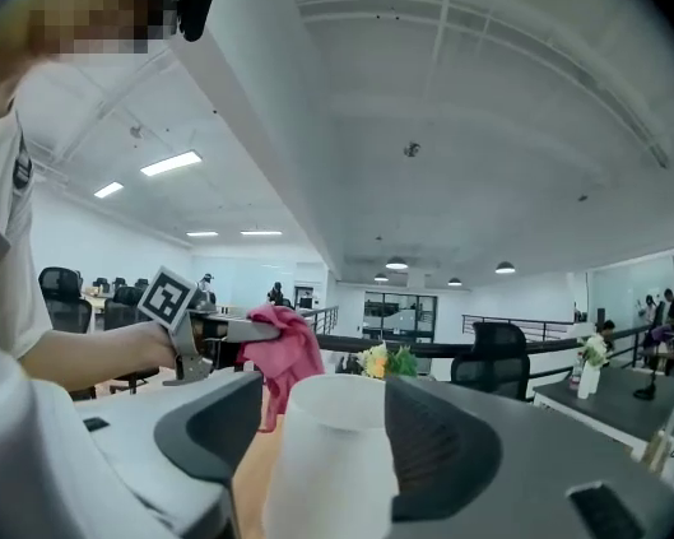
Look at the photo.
For the spot at x=223, y=269 and the spot at x=441, y=177, how much farther from the camera is the first, in meters?
2.20 m
2 m: is the spot at x=145, y=274 farther than that from the camera? (Y/N)
Y
How far does the spot at x=198, y=298 lie from the point of view of this shot, in meters?
0.22 m
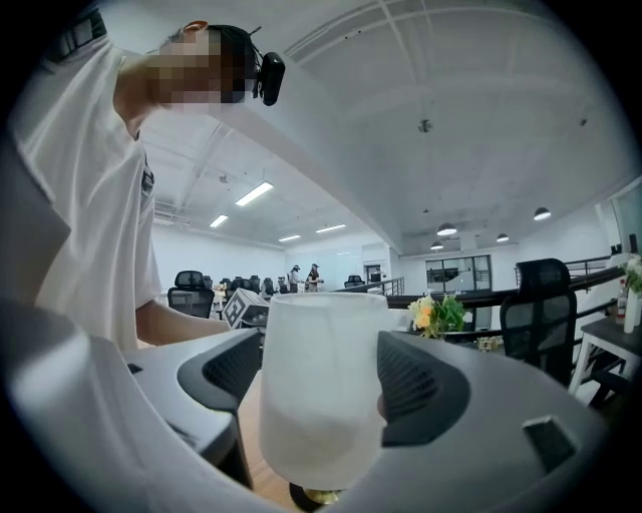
For the spot at x=369, y=154 and the spot at x=294, y=134, how much farther from the camera is the first, in meters?
1.55 m
1.2 m: is the spot at x=375, y=214 farther than that from the camera? (Y/N)
Y
How far does the spot at x=399, y=127 lie from the point of view of this shot, in meters?
1.86 m
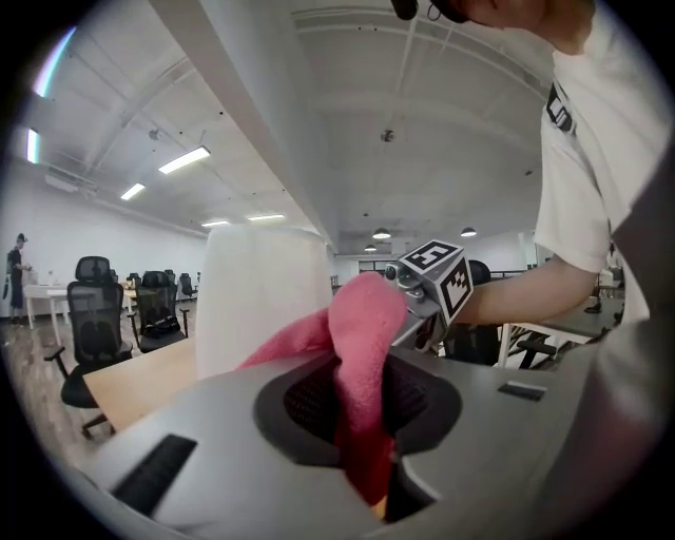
2.5 m: is the spot at x=224, y=187 farther than that from the camera? (Y/N)
Y
How far does the spot at x=273, y=187 lie from the point of view of this shot, in meters?
3.79 m
